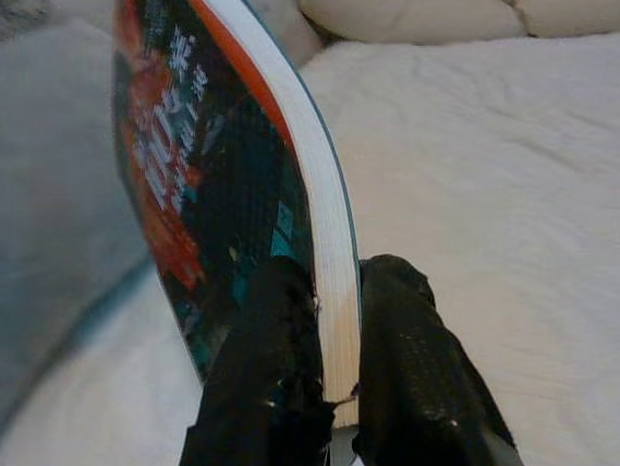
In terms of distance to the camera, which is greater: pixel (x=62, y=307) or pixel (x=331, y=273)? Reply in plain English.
Seen from the camera, of pixel (x=62, y=307) and pixel (x=331, y=273) the further one is pixel (x=62, y=307).
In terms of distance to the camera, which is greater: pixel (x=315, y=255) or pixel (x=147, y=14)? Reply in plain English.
Seen from the camera, of pixel (x=315, y=255) and pixel (x=147, y=14) the further one is pixel (x=147, y=14).
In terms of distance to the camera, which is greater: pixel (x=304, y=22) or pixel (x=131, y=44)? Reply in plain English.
Seen from the camera, of pixel (x=304, y=22) and pixel (x=131, y=44) the further one is pixel (x=304, y=22).
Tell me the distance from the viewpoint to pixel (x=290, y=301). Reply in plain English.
Pixel (x=290, y=301) has a depth from the camera of 0.073m.
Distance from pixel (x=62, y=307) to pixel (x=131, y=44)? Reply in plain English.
From pixel (x=131, y=44) to pixel (x=62, y=307) it is 0.224m.
